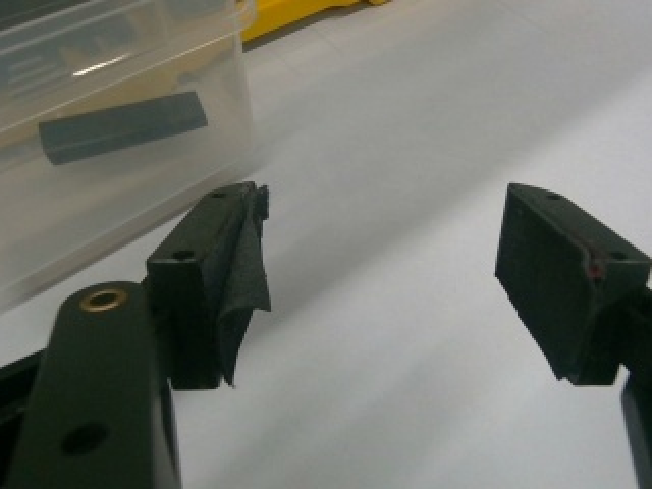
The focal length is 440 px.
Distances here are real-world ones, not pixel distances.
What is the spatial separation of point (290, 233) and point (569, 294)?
5.04 inches

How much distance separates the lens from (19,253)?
0.483 ft

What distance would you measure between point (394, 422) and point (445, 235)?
3.25 inches

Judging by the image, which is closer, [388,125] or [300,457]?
[300,457]

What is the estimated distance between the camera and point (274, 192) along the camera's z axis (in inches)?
7.95

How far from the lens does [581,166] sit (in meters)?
0.215

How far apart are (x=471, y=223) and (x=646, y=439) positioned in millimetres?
138

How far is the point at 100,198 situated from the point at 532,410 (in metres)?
0.170

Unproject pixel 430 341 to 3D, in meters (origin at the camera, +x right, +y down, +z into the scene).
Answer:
(0.041, 0.038, 0.169)

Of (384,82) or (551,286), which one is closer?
(551,286)

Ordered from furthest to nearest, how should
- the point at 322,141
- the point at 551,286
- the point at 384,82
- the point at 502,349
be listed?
the point at 384,82 → the point at 322,141 → the point at 502,349 → the point at 551,286

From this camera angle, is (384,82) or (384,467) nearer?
(384,467)

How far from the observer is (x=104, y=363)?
0.207ft

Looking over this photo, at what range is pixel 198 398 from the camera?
0.515ft

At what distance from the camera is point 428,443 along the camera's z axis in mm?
151

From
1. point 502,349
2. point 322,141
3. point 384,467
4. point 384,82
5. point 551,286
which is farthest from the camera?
point 384,82

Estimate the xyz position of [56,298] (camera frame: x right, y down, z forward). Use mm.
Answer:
(-102, 21, 175)

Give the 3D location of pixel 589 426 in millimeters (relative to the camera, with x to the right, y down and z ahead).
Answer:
(96, 67, 154)

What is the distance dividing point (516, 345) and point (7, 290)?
19.8 centimetres

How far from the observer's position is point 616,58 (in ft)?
0.845

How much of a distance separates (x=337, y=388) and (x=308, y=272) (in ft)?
0.157

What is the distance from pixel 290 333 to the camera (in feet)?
0.556

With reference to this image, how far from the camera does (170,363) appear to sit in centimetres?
7.8
